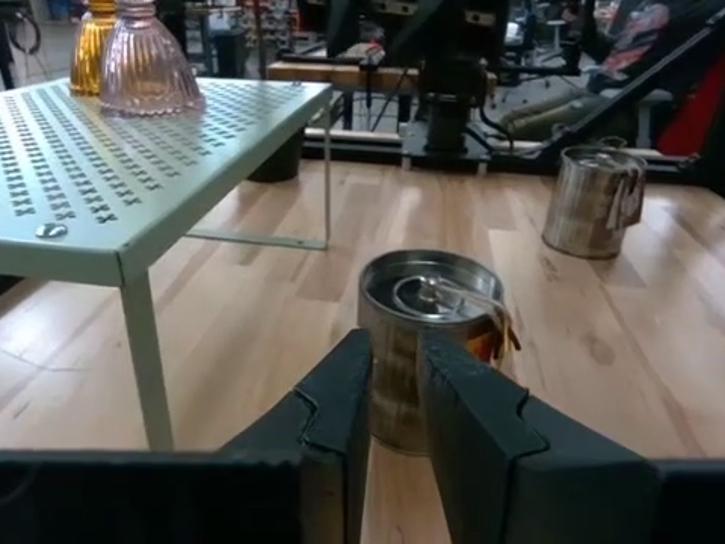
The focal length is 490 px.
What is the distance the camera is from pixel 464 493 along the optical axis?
76 mm

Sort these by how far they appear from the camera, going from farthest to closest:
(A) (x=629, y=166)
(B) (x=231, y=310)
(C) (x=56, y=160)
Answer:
1. (A) (x=629, y=166)
2. (B) (x=231, y=310)
3. (C) (x=56, y=160)

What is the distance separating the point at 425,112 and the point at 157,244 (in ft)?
2.00

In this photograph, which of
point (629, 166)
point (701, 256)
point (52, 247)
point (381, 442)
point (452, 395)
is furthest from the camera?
point (701, 256)

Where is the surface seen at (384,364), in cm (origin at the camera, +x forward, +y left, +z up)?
(25.2, -1.1, -4.8)

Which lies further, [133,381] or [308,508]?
[133,381]

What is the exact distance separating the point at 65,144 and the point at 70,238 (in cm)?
12.3

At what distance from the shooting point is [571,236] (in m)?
0.49

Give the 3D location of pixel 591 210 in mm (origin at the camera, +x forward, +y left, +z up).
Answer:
(473, -219, 59)

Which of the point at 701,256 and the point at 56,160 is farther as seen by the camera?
the point at 701,256

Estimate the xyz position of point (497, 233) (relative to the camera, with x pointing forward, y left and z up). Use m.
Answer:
(0.544, -0.149, 0.042)

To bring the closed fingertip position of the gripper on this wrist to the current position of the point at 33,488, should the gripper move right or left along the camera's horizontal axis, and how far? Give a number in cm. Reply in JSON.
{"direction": "left", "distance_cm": 3.1}

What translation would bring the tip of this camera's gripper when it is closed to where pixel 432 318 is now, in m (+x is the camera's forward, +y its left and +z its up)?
(0.127, -0.026, -0.002)

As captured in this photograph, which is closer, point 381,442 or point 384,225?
point 381,442

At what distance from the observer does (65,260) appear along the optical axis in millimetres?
155

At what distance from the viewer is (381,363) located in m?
0.25

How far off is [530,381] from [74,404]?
0.29 m

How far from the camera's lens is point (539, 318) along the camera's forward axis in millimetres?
399

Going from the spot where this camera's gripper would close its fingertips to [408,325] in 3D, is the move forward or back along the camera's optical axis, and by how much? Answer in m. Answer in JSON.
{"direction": "forward", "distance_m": 0.124}

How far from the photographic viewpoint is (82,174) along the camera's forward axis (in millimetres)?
212

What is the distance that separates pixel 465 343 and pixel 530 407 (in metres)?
0.17

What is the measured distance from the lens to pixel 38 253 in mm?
155

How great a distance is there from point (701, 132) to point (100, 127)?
80.4 centimetres

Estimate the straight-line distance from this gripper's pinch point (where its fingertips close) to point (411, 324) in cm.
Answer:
12.5

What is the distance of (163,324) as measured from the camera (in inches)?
14.42

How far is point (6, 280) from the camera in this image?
40.3 cm

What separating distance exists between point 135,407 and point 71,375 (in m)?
0.06
